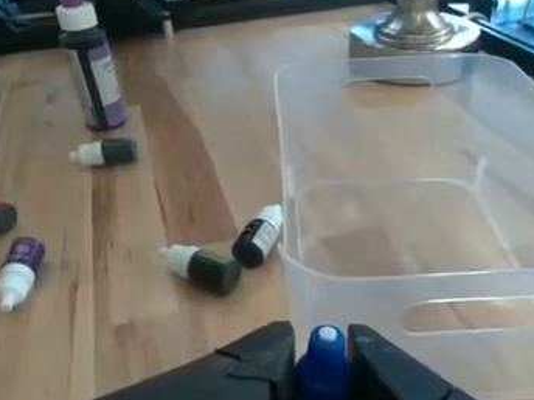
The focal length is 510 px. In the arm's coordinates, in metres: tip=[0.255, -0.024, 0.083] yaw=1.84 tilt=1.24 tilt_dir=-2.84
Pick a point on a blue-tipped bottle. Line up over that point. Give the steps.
Blue-tipped bottle: at (325, 385)
Going straight down, the gripper lands: below the picture
Gap right in the picture: about -0.001 m
Gap up in the picture: about -0.016 m, ignoring height (the point only appears above the landing spot because of the viewpoint)
Picture right, in the arm's axes = (cos(yaw), sin(yaw)) = (cos(1.84), sin(1.84)) = (-0.266, 0.964)
Picture up, in the arm's axes = (-sin(yaw), cos(yaw)) = (-0.964, -0.266)
Move = gap right * picture right + gap up * picture up = -0.001 * (-0.266, 0.964) + (-0.016) * (-0.964, -0.266) = (0.016, 0.003) m
New position = tip + move = (0.255, -0.024) + (0.016, 0.003) = (0.271, -0.021) m
Distance to move = sqrt(0.016^2 + 0.003^2) = 0.016 m
Lined up to begin with (within 0.02 m)? 0.016 < 0.02, so yes
